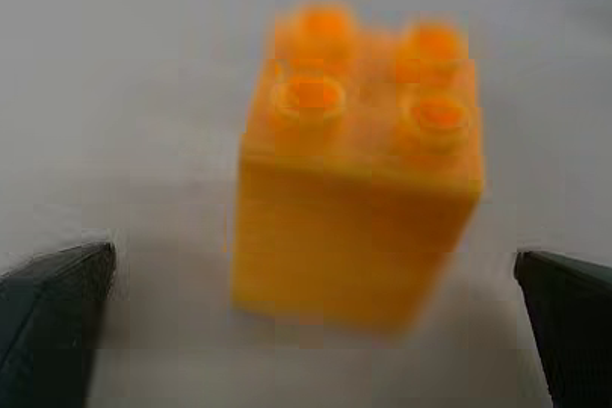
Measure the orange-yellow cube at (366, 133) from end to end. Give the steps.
Physical size ≈ 4.8 cm
Opposite edges: (336, 322), (383, 30)
Apparent size = √((383 - 336)² + (322 - 30)²) = 296 px
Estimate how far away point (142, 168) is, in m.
0.117
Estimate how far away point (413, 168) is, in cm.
7.9
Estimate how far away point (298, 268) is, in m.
0.092
